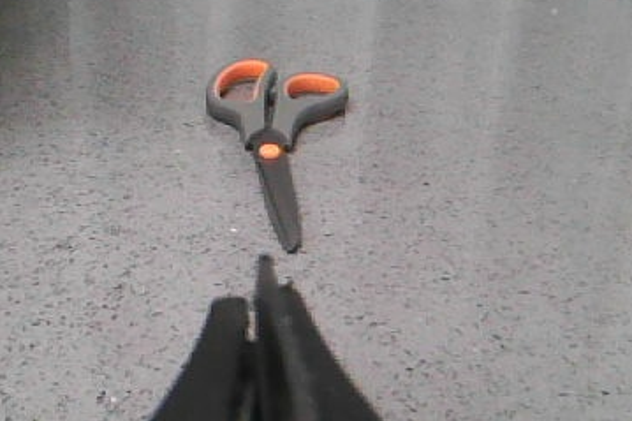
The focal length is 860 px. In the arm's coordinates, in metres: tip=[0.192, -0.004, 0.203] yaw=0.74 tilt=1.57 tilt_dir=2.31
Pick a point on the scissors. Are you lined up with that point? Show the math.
Scissors: at (279, 127)
Where the gripper would land if it went straight down: below the picture
Gap right in the picture ≈ 0.014 m
Gap up in the picture ≈ 0.306 m
Picture right, in the arm's axes = (cos(yaw), sin(yaw)) = (cos(0.74), sin(0.74)) = (0.738, 0.674)
Picture up, in the arm's axes = (-sin(yaw), cos(yaw)) = (-0.674, 0.738)
Move = gap right · picture right + gap up · picture up = 0.014 · (0.738, 0.674) + 0.306 · (-0.674, 0.738) = (-0.196, 0.235) m
New position = tip + move = (0.192, -0.004) + (-0.196, 0.235) = (-0.004, 0.231) m
Distance to move = √((-0.196)² + 0.235²) = 0.306 m
Lined up (within 0.02 m)? 0.306 ≥ 0.02, so no
